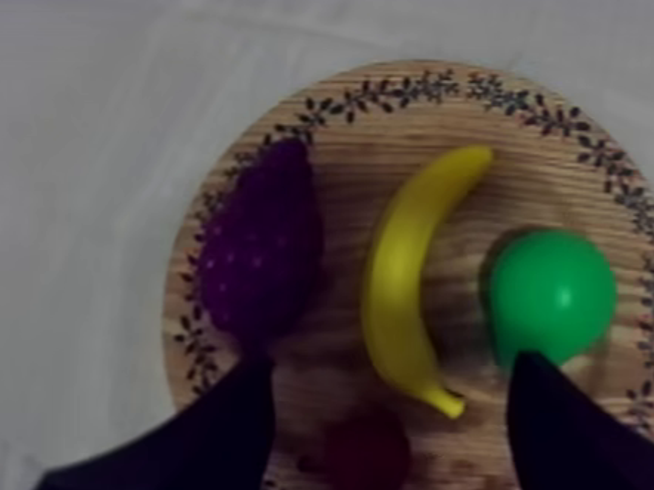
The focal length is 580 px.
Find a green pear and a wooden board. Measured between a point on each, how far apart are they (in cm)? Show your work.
Green pear: pixel (552, 289), depth ≈ 26.7 cm
Wooden board: pixel (403, 88), depth ≈ 32.7 cm
Difference across the image ≈ 13.6 cm
Depth difference = 32.7 − 26.7 = 6.0 cm
Straight-line distance = √(difference across the image² + depth difference²) = √(13.6² + 6.0²) = 14.9 cm
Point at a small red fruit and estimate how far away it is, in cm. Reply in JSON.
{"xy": [366, 452], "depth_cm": 28.4}
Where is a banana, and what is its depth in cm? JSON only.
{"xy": [410, 283], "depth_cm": 29.3}
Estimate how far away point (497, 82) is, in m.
0.33
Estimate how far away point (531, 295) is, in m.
0.27
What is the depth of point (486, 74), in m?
0.33
